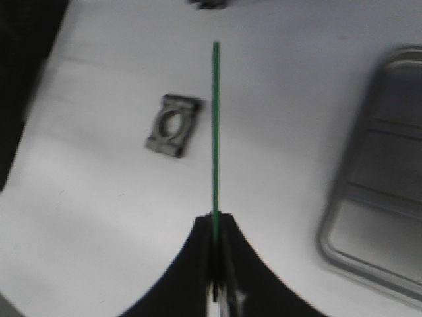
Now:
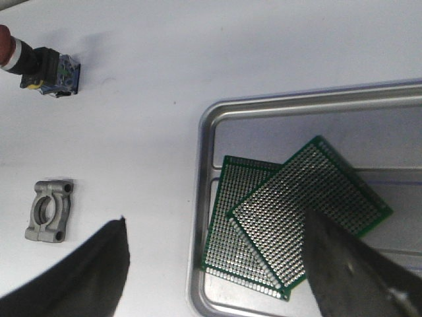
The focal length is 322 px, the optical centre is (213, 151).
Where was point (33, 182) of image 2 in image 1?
[160, 94]
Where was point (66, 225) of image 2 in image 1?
[186, 143]
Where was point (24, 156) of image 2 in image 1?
[152, 66]
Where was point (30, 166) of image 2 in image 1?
[157, 77]
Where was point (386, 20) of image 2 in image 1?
out of view
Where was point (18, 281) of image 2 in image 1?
[130, 182]
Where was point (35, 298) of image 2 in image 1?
on the gripper
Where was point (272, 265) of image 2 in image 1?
out of view
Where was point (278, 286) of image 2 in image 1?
out of view
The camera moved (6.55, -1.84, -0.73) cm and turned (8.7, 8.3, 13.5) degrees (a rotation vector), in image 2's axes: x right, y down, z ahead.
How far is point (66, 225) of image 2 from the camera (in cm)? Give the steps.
Same point in image 1: (186, 143)
Lens distortion: small
Corrected for the turn = (186, 143) rotated by (-8.7, -8.3, -13.5) degrees = (143, 205)
Parallax in x = 143 − 66 = 77 px
Pixels from centre = 143 − 213 = -70 px
Depth = (focal length × move right − pixels from centre × move ahead) ÷ parallax = (322 × 6.55 − (-70) × (-0.73)) ÷ 77 = (2109.1 − 51.1) ÷ 77 = 2058 ÷ 77 = 26.7 cm
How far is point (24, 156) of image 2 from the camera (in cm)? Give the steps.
Same point in image 1: (152, 66)
Lens distortion: small
Corrected for the turn = (152, 66) rotated by (-8.7, -8.3, -13.5) degrees = (91, 136)
Parallax in x = 91 − 24 = 67 px
Pixels from centre = 91 − 213 = -122 px
Depth = (focal length × move right − pixels from centre × move ahead) ÷ parallax = (322 × 6.55 − (-122) × (-0.73)) ÷ 67 = (2109.1 − 89.06) ÷ 67 = 2020.04 ÷ 67 = 30.1 cm
